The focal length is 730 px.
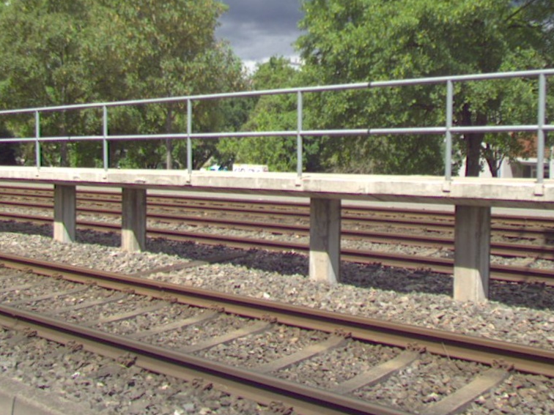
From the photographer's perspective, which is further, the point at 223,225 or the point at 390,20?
the point at 390,20

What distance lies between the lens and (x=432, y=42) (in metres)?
24.4

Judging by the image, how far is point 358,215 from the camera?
14655mm

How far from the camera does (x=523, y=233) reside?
1089cm

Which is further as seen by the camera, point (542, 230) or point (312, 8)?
point (312, 8)

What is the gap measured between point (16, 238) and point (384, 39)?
17.3m

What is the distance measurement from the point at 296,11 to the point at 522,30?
31.1 feet

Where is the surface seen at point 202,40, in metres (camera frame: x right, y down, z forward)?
(-2.81, -6.12, 27.04)

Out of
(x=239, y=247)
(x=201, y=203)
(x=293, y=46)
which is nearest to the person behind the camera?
(x=239, y=247)

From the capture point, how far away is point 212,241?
421 inches

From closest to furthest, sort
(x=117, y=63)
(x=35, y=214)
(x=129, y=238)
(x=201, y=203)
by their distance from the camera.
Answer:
1. (x=129, y=238)
2. (x=35, y=214)
3. (x=201, y=203)
4. (x=117, y=63)

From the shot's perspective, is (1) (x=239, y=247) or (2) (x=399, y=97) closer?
(1) (x=239, y=247)

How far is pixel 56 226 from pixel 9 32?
20620 mm

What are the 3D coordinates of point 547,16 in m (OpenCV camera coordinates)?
(11.21, -7.71, 29.94)

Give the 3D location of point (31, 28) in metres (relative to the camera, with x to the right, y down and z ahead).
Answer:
(-9.86, -6.98, 28.62)

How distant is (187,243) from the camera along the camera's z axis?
35.3ft

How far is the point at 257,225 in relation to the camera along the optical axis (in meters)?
12.1

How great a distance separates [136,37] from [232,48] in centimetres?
366

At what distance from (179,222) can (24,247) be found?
335cm

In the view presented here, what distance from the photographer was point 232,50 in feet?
87.4

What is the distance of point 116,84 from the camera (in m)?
31.5

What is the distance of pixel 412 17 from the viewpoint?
23384 millimetres

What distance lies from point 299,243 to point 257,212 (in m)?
4.75
